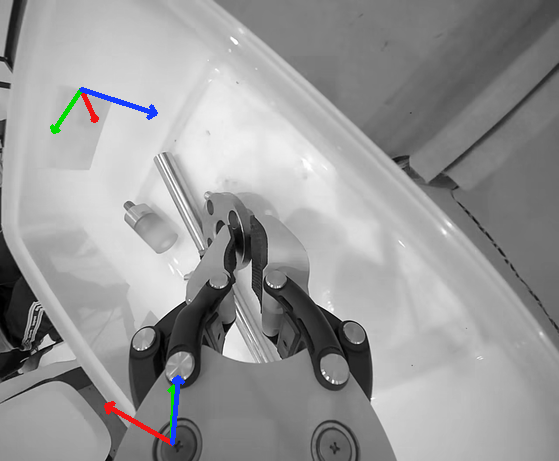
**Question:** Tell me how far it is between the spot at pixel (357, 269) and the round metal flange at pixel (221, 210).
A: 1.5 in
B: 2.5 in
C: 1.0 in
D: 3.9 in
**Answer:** D

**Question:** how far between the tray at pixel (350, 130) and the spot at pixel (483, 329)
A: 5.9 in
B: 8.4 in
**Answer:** A

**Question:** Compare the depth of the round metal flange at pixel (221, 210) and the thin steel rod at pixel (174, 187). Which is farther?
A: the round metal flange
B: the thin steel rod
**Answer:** B

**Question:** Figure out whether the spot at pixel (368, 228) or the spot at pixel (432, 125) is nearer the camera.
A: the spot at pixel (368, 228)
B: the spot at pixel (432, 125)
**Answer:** B

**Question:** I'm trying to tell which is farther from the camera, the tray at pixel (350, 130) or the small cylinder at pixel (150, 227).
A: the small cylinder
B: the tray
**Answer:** A

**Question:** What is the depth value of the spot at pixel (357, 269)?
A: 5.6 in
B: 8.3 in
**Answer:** A

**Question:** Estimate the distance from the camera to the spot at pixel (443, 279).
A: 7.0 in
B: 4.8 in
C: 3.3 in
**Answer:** B

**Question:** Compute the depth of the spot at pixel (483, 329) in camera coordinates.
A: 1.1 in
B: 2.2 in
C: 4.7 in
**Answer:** C

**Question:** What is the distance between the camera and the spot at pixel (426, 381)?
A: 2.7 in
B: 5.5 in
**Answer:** B

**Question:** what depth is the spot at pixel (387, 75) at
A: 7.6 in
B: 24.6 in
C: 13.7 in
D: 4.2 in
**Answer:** D

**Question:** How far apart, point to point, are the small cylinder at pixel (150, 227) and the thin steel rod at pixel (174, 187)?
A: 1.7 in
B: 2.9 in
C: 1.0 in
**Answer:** A

